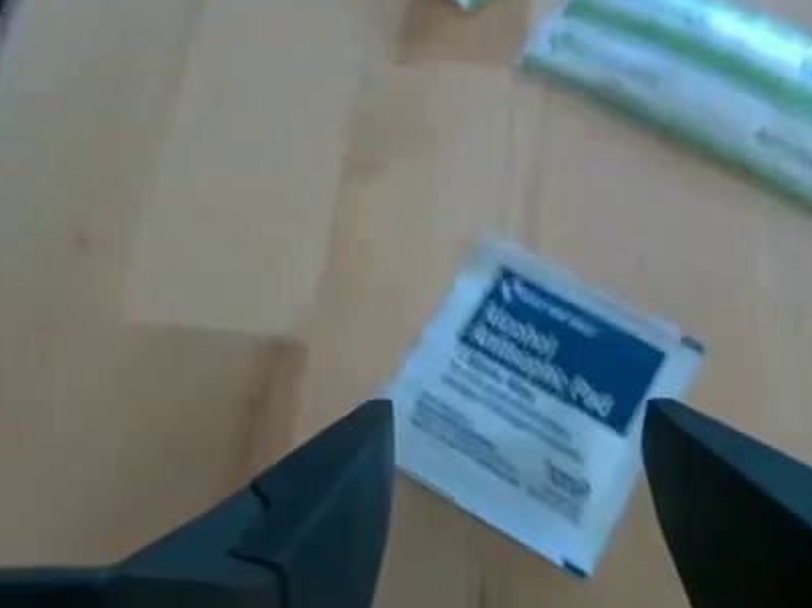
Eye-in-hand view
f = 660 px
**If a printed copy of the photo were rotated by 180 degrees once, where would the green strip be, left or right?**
left

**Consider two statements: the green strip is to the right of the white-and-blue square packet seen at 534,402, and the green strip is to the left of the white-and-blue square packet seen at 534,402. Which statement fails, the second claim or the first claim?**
the second claim

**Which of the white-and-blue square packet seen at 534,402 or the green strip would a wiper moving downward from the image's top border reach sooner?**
the green strip

